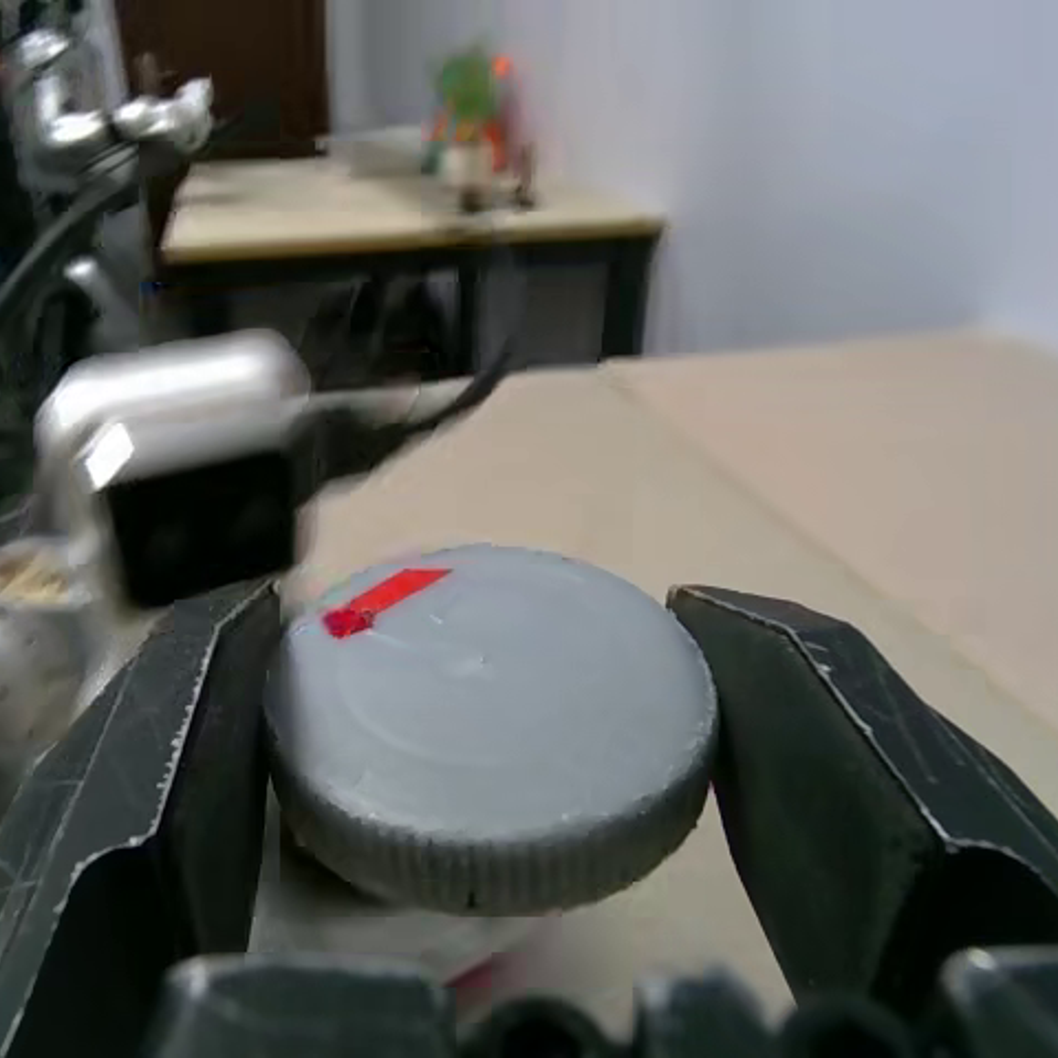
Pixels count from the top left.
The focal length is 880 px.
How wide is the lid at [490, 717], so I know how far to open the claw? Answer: I'd put it at 4.3 cm.
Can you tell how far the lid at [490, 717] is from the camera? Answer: Around 8.4 cm.
